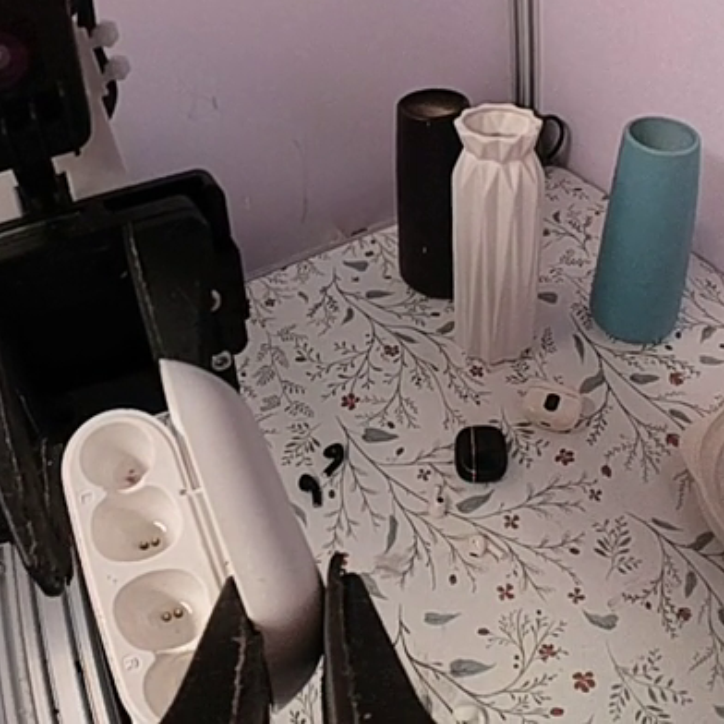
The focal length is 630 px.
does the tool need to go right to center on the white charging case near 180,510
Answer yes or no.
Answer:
No
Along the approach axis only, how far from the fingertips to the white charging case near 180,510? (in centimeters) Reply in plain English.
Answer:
The approach-axis offset between the TCP and the white charging case near 180,510 is 1.5 cm.
